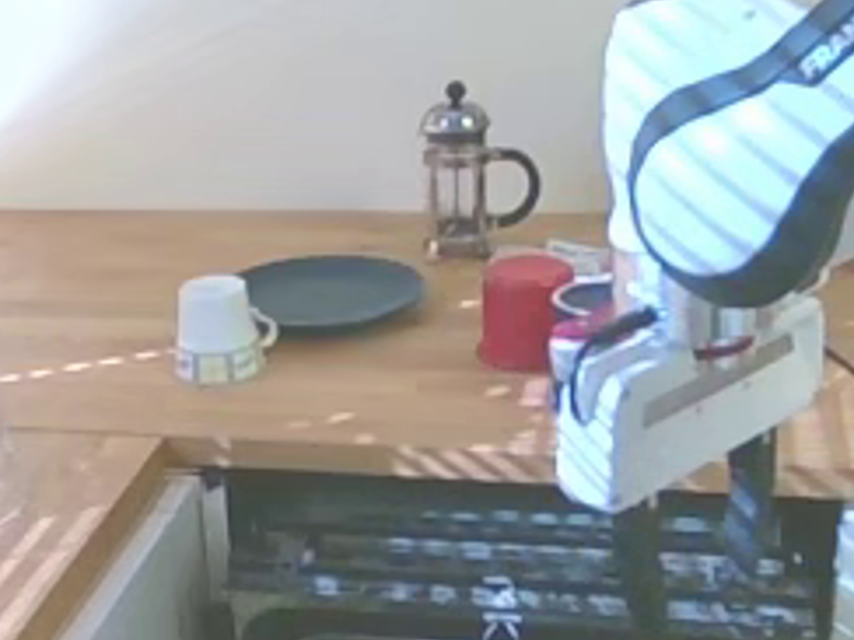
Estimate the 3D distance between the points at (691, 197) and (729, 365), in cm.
20.8
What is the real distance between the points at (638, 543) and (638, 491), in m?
0.043
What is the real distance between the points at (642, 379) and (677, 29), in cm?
17.3
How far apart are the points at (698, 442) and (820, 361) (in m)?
0.113
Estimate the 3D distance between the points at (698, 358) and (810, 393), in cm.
12.0
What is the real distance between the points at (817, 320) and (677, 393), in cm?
11.7
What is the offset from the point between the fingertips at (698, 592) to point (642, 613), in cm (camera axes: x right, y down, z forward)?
-4.0, 0.8, -2.6
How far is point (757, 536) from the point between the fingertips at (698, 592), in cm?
4.9
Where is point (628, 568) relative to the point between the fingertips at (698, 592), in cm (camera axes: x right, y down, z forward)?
-5.1, -1.9, -3.6
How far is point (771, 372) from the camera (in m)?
0.783
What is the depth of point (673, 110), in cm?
59.0
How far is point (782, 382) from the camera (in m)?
0.791
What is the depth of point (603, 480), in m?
0.712
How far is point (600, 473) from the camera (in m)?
0.711
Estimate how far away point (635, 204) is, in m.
0.607
